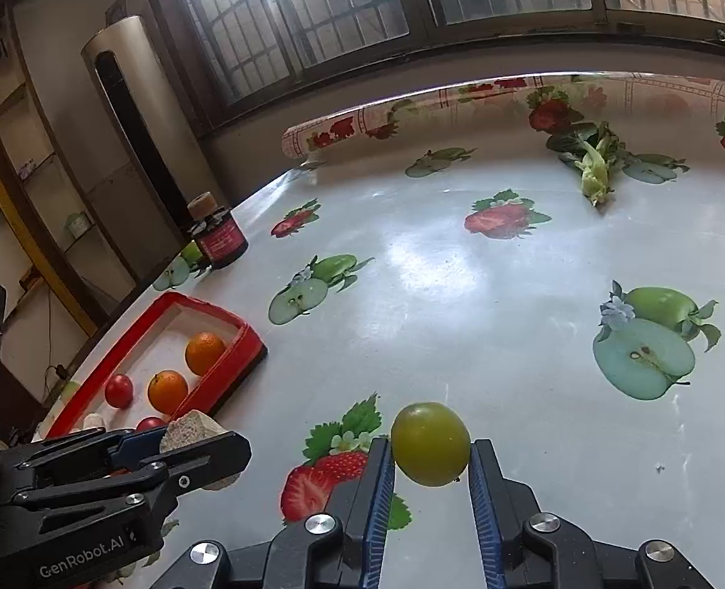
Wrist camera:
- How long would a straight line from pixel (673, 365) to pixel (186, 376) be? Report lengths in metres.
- About 0.36 m
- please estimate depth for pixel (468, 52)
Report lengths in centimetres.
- About 108 cm
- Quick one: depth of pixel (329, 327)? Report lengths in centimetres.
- About 29 cm
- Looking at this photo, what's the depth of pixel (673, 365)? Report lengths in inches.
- About 6 in
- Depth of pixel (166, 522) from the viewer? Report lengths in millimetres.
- About 200 mm
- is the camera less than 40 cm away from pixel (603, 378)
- Yes
